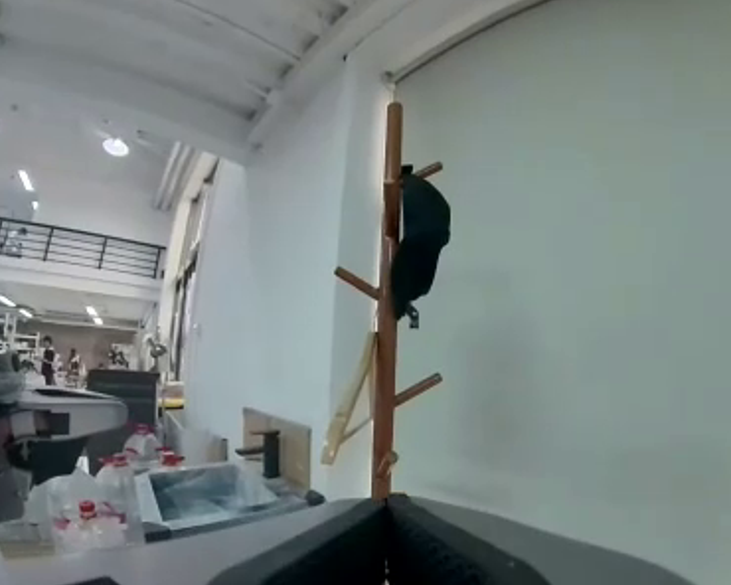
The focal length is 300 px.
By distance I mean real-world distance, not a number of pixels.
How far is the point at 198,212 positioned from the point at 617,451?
667.9cm

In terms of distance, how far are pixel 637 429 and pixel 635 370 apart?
127 mm

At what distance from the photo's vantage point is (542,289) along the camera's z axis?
67.9cm

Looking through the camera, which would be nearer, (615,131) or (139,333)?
(615,131)

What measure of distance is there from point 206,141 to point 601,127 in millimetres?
2204

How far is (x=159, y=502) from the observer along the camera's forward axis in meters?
0.771

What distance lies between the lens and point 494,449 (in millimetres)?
653

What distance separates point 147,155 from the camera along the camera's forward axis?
5.441 metres

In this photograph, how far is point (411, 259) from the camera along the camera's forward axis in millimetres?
462

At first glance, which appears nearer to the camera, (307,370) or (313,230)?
(307,370)

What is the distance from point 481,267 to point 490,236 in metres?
0.097

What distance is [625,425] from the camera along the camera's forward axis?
1.489ft

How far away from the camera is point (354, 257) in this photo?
1039 millimetres

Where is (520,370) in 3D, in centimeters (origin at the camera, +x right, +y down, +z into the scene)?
(38.6, 18.5, 66.6)

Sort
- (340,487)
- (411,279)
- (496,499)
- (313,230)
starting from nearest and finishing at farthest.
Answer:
1. (411,279)
2. (496,499)
3. (340,487)
4. (313,230)

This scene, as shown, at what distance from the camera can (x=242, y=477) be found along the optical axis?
3.125 feet

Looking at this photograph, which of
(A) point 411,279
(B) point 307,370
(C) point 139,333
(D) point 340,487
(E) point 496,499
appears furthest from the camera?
(C) point 139,333

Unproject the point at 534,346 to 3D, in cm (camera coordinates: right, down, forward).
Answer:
(41.4, 12.3, 65.7)

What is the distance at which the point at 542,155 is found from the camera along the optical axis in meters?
0.760

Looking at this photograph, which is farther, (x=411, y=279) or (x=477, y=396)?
(x=477, y=396)

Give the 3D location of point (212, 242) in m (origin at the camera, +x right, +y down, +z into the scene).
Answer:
(-1.333, -0.468, 2.523)

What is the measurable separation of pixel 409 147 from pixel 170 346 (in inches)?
199.87

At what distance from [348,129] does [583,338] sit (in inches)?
43.31
